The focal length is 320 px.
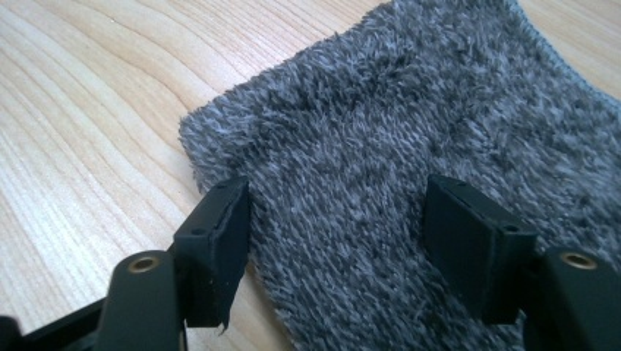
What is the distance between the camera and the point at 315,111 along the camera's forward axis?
10.0 cm

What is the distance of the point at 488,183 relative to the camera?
0.094 metres

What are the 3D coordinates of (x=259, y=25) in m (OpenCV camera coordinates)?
(-0.024, -0.072, 0.152)

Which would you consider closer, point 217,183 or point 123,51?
point 217,183

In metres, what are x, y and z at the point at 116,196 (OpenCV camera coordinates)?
(-0.070, 0.008, 0.114)

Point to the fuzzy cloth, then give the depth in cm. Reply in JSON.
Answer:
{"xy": [410, 139], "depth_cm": 9.8}

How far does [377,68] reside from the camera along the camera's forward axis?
10.7 cm

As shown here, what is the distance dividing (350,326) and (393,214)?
0.032 metres

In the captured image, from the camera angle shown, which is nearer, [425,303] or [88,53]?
[425,303]

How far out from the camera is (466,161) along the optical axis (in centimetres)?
9.7

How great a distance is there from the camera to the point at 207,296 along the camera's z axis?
0.214ft

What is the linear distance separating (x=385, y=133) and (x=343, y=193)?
2.5 cm

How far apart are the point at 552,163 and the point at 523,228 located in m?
0.045

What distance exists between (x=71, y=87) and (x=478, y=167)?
0.161 metres

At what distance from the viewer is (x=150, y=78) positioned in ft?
0.449

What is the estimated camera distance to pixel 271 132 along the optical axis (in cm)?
9.6

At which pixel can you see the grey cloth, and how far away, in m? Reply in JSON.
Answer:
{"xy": [431, 146], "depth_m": 0.098}

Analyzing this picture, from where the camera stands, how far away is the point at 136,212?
0.112m

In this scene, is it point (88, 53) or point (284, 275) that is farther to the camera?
point (88, 53)
